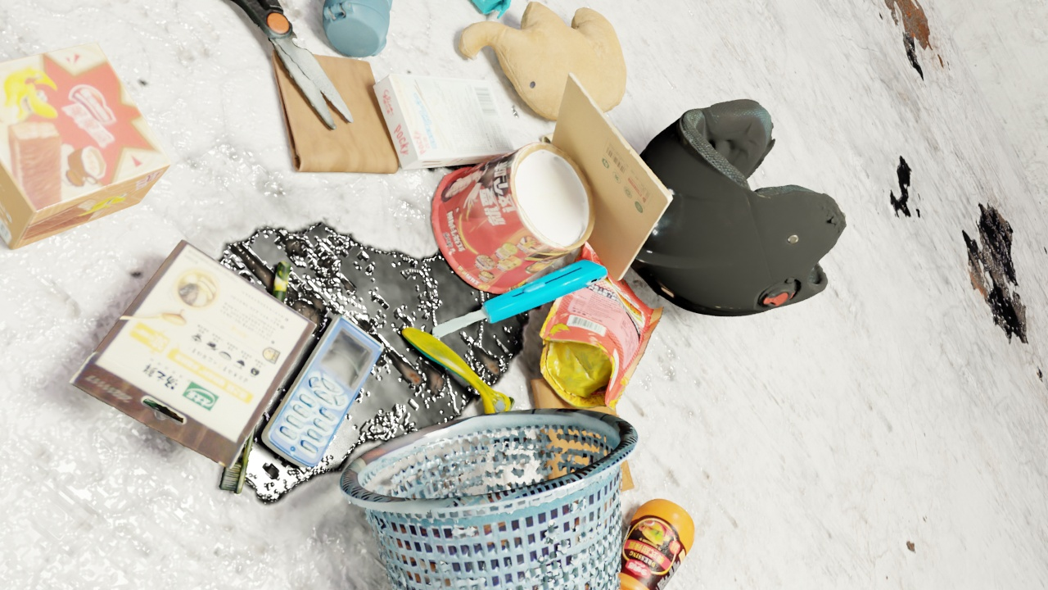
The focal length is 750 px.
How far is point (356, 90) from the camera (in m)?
0.673
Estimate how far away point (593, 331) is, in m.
0.769
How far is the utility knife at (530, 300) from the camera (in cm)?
74.4
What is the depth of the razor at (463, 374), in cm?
69.6
